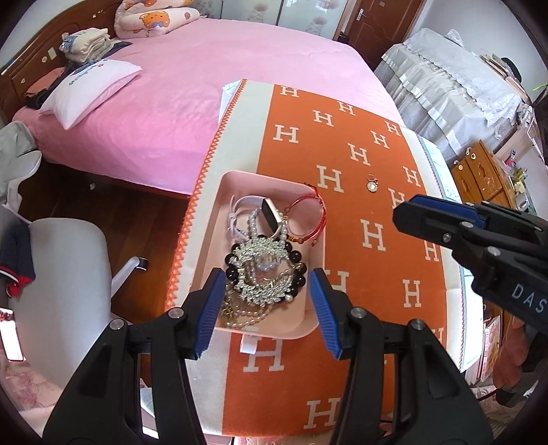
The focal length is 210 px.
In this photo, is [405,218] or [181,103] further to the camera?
[181,103]

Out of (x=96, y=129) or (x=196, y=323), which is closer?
(x=196, y=323)

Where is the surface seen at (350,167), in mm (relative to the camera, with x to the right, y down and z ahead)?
(151, -88, 363)

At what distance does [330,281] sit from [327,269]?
0.67 inches

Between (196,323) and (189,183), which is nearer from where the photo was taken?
(196,323)

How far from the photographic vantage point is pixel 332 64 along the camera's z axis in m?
0.988

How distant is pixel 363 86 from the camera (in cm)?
89.9

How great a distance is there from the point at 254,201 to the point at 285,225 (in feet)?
0.166

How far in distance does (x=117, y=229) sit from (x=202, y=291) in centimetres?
106.5

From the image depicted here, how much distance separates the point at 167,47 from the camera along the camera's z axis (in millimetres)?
812

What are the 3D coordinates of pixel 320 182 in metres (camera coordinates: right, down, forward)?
(0.082, -0.052, 0.331)

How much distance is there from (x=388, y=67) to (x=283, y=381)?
102.58 inches

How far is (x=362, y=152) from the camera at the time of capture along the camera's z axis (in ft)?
1.293

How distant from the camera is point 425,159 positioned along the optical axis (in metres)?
0.456

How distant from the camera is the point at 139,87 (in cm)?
58.7

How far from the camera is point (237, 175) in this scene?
25.5 cm

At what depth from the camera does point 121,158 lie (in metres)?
0.580

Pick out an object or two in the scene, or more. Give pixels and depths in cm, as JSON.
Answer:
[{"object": "orange blanket", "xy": [370, 205], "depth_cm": 33.0}]
